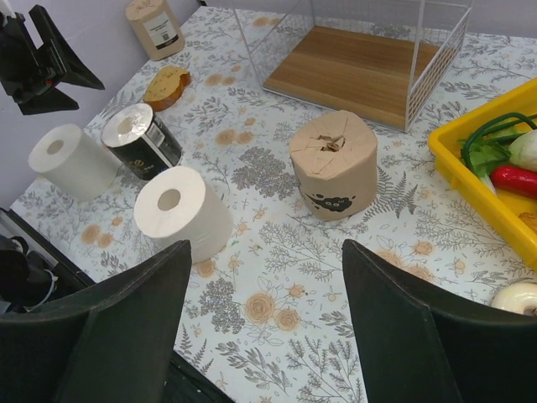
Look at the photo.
Horizontally, the tan-wrapped roll @ column 332, row 150 is offset from the gripper to the right.
The approach-axis offset between the TCP and the tan-wrapped roll @ column 332, row 150 is 9.2 inches.
